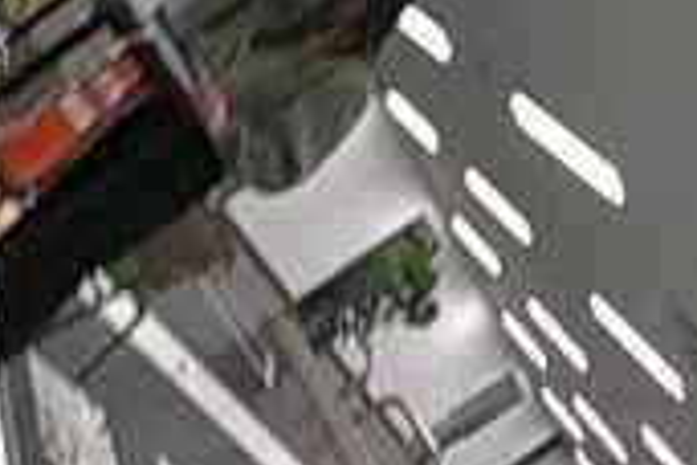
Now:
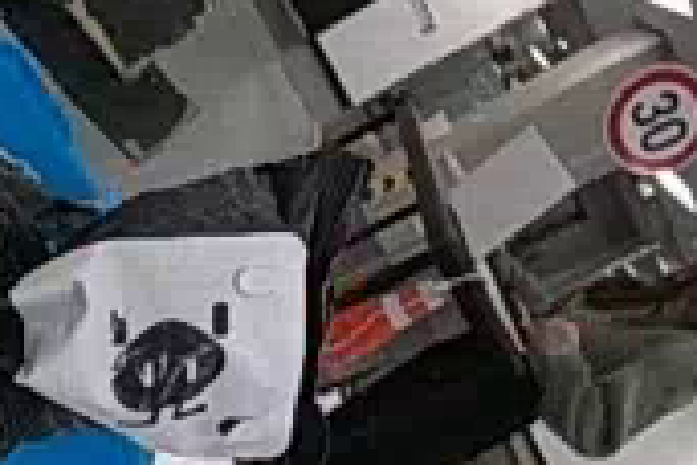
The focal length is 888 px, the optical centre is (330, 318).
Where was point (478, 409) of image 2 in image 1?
[172, 168]
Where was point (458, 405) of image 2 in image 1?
[157, 169]
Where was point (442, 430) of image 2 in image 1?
[146, 195]
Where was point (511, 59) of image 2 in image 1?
out of view
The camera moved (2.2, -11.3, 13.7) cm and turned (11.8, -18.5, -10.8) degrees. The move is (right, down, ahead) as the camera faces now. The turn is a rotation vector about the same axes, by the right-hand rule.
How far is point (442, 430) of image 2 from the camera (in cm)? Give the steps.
Same point in image 1: (146, 195)
Lens distortion: small
With the camera's turn undone = (146, 195) rotated by (-11.8, 18.5, 10.8) degrees = (444, 375)
Shift in y = 375 - 430 = -55 px
Pixels from centre = 375 - 318 = 57 px
Depth = (focal length * move down - pixels from centre * move ahead) / shift = (888 * (-11.3) - 57 * 13.7) / (-55) = (-10034.4 - 780.9) / (-55) = -10815.3 / (-55) = 196.6 cm
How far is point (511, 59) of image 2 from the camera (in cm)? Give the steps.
Same point in image 1: out of view, so can't triangulate
Depth by eye ~ 706.7 cm
